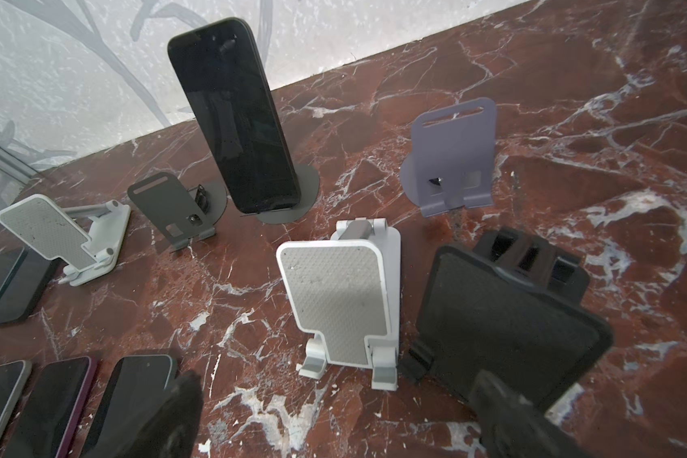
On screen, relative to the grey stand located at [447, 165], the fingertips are lower.
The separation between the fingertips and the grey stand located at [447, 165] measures 18.2 cm.
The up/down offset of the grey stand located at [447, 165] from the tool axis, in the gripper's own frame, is 3.1 cm up.
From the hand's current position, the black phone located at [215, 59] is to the left.
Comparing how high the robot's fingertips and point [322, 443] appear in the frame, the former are higher.
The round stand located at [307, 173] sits 26.5 cm from the gripper's fingertips.
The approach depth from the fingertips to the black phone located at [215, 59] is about 17.9 cm.
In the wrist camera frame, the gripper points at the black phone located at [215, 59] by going up.
